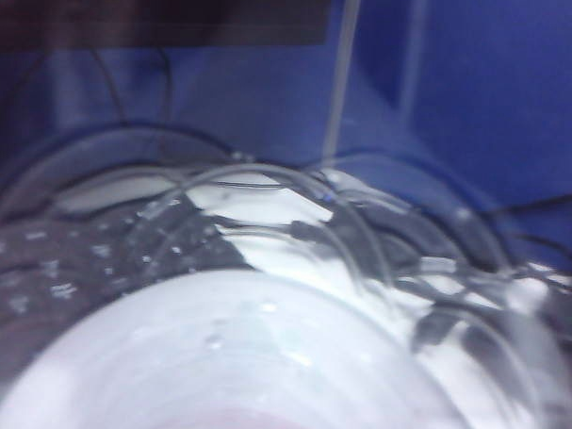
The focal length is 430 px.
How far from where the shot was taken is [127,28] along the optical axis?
22.2cm

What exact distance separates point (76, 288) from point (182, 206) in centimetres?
9.0

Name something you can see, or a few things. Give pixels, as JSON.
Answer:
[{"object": "clear bottle", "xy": [267, 362]}]

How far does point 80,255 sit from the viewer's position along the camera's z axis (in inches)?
9.15

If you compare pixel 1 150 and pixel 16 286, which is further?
pixel 1 150

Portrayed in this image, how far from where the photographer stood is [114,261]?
233 mm

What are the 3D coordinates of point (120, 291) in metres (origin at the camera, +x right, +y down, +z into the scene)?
(-0.083, 0.039, 0.216)

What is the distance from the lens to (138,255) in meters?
0.239

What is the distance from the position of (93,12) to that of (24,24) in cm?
3.1

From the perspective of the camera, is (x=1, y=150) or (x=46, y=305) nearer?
(x=46, y=305)

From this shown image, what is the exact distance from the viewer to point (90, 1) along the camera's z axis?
204 millimetres

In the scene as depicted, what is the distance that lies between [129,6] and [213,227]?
5.15 inches

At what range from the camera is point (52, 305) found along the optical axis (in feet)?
0.666

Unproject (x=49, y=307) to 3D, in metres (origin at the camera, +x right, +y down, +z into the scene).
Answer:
(-0.110, 0.043, 0.202)

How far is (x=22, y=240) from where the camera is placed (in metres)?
0.233

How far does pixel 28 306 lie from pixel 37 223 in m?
0.064

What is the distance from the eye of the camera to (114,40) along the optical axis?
0.220 metres
